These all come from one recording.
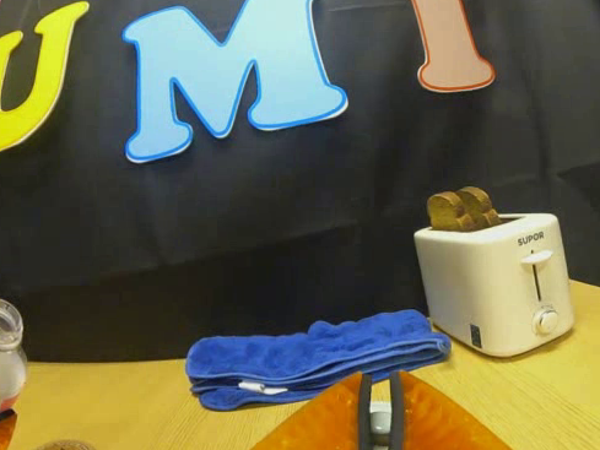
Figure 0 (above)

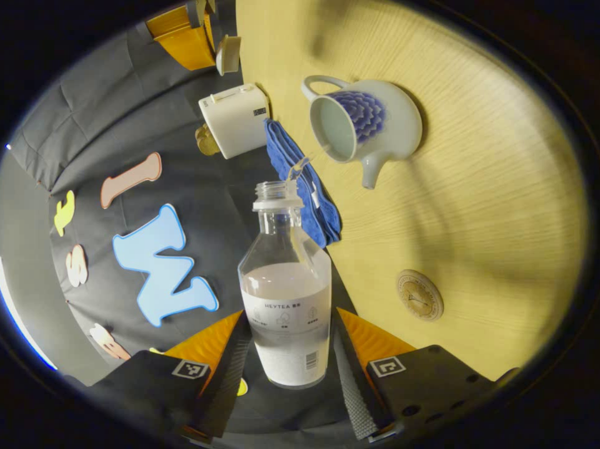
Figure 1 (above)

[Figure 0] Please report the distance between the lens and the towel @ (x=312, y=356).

approx. 49.3 cm

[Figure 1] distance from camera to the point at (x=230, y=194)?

approx. 54.6 cm

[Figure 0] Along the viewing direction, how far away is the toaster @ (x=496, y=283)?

approx. 37.1 cm

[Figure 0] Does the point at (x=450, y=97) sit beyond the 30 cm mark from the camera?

yep

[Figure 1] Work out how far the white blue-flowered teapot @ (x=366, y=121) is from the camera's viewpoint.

approx. 9.9 cm

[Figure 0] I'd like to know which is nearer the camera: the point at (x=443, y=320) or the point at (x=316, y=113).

the point at (x=443, y=320)

